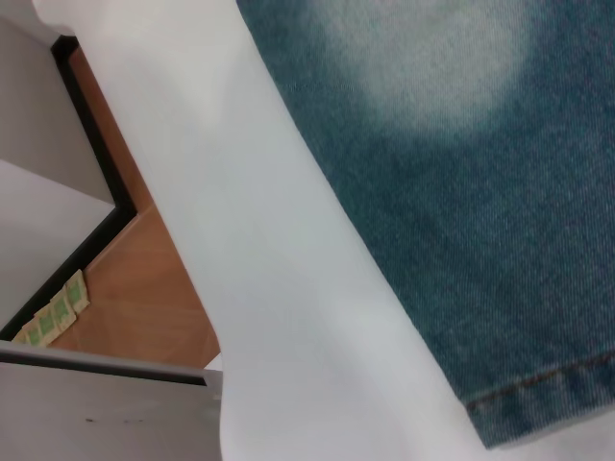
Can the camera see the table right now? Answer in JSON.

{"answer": true}

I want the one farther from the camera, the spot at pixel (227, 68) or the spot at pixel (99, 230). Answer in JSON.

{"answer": "spot at pixel (99, 230)"}

